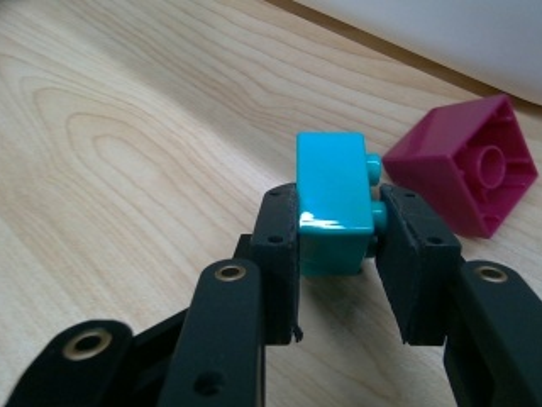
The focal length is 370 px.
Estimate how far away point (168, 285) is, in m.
0.12
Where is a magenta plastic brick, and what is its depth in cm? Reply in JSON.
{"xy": [464, 163], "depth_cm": 11.0}
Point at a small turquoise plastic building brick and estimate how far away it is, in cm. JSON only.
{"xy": [334, 202], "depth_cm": 8.9}
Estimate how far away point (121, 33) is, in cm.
19.5
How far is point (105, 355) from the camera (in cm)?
5.4
